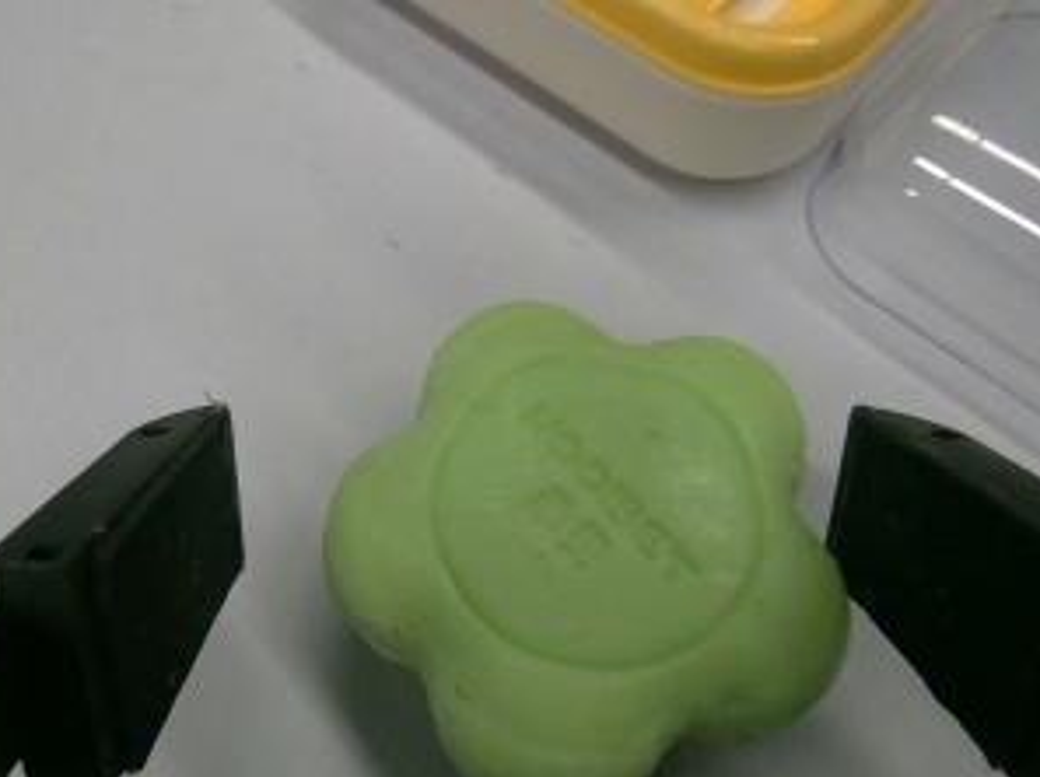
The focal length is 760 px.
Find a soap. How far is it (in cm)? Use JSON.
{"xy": [586, 547], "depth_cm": 8.5}
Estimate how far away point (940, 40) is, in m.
0.163
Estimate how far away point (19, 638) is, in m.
0.063
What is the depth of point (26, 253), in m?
0.148
